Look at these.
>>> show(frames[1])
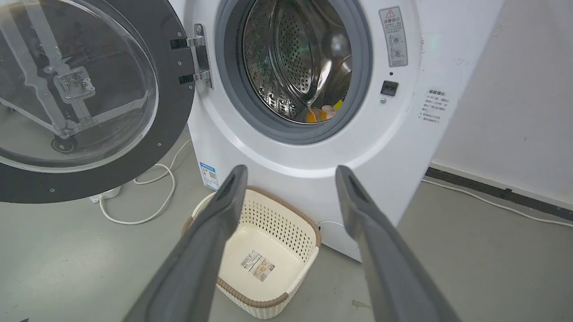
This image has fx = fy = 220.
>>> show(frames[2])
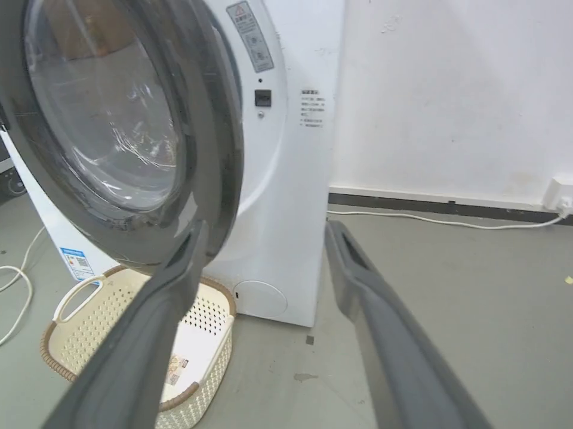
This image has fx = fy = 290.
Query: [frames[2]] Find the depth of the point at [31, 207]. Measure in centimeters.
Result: 106.1
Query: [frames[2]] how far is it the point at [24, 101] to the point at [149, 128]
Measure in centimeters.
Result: 20.6
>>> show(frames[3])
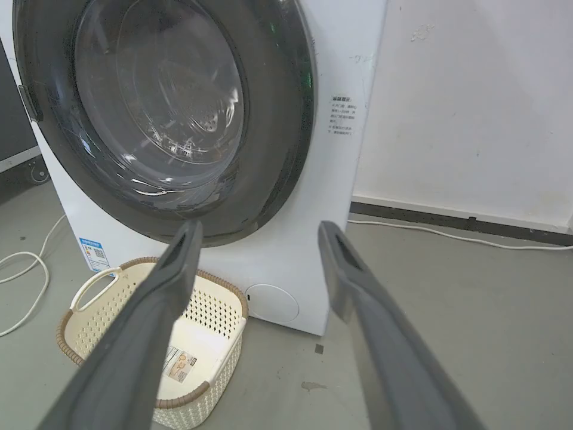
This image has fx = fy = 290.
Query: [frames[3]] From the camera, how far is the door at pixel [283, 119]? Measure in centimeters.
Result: 35.4
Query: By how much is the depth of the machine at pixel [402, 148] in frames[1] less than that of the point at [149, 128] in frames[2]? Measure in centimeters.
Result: 8.8
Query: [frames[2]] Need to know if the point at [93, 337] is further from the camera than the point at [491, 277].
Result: no
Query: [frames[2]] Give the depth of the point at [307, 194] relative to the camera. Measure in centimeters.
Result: 44.0
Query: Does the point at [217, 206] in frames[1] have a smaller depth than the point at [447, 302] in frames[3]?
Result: yes
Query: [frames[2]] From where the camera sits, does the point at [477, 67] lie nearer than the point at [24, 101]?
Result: no
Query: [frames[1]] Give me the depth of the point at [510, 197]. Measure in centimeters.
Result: 78.3
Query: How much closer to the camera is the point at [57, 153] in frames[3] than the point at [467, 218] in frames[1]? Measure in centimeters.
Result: 26.2
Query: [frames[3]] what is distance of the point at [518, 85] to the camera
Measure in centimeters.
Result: 76.8
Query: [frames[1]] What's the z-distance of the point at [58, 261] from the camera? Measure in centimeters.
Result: 58.9
